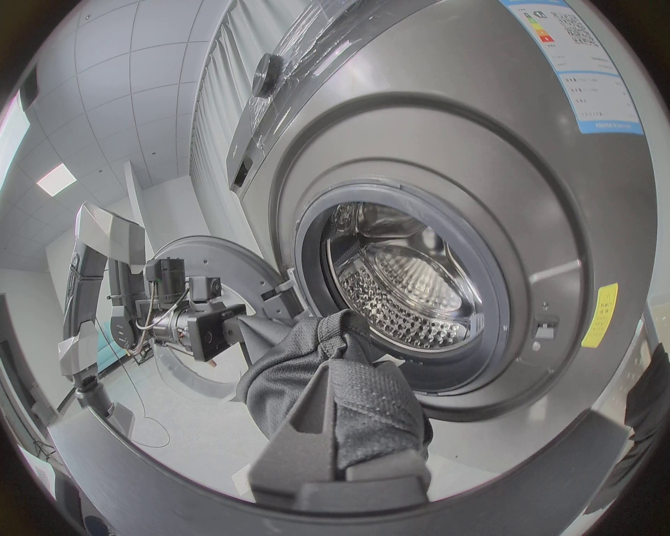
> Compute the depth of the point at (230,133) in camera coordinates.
About 48 in
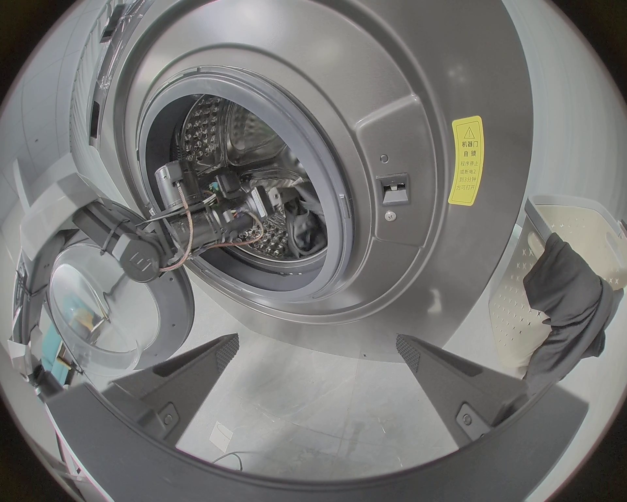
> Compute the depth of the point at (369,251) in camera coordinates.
About 6 in
